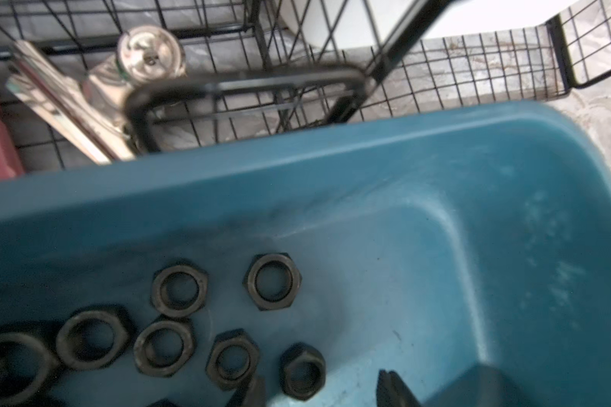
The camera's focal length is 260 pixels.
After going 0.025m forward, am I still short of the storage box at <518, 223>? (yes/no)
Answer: Yes.
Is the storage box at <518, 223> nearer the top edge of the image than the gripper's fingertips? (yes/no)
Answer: Yes.
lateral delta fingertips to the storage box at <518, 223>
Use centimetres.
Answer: I'd say 8.2cm right.
